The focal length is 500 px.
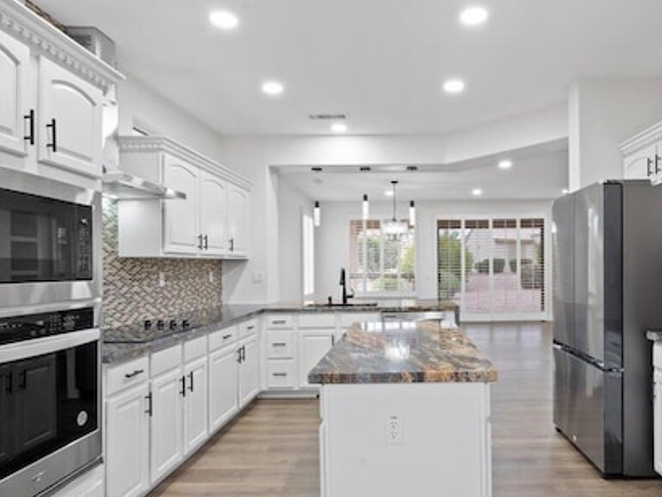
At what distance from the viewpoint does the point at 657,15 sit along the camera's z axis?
282 centimetres

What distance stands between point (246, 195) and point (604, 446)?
415 centimetres

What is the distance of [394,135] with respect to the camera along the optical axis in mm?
5680

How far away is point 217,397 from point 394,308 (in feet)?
6.21

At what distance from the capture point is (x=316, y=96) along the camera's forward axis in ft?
14.7

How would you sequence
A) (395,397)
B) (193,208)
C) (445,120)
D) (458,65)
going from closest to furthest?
(395,397) → (458,65) → (193,208) → (445,120)

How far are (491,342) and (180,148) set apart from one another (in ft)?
19.8

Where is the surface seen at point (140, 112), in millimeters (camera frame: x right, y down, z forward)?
(-1464, -1060, 4217)

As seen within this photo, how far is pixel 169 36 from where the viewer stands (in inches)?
133

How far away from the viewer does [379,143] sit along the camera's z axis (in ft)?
18.7

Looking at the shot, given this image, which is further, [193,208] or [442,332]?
[193,208]

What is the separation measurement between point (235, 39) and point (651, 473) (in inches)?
148

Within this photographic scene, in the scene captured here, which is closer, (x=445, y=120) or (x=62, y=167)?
(x=62, y=167)

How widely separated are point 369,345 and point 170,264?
8.77ft

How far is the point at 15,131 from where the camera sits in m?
2.07

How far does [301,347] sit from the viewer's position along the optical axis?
5.13 meters

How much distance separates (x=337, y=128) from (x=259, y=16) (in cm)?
245

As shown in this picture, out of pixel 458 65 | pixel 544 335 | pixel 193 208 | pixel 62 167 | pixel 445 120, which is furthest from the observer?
pixel 544 335

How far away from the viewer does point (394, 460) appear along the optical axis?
6.24ft

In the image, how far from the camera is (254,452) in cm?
366

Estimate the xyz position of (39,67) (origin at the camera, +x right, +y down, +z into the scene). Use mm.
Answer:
(-1156, -729, 2236)

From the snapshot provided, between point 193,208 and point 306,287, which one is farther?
point 306,287

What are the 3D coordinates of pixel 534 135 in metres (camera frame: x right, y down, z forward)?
(1.98, -1.10, 4.67)
